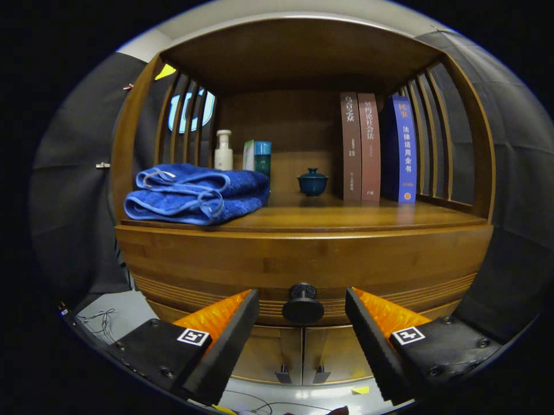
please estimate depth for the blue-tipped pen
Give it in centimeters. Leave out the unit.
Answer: No blue-tipped pen in this image.
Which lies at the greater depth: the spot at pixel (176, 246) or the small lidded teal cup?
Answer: small lidded teal cup
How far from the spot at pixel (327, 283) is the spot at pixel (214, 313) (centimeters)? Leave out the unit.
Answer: 11.8
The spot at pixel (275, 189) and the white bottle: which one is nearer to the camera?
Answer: white bottle
